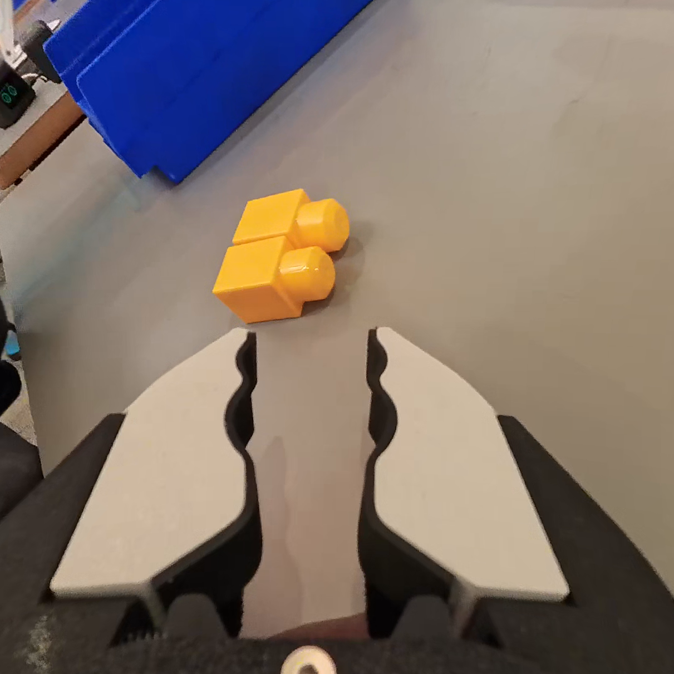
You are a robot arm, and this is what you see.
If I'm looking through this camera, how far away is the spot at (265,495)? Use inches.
It's about 7.6 inches away.
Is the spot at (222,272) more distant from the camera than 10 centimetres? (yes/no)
yes
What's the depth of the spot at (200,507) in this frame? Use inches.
That's 2.8 inches.
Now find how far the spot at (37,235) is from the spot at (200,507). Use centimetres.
Estimated: 53.8 centimetres.
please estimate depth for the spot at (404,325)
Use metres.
Its depth is about 0.211 metres.
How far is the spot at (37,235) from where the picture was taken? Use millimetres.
Close to 487 millimetres.
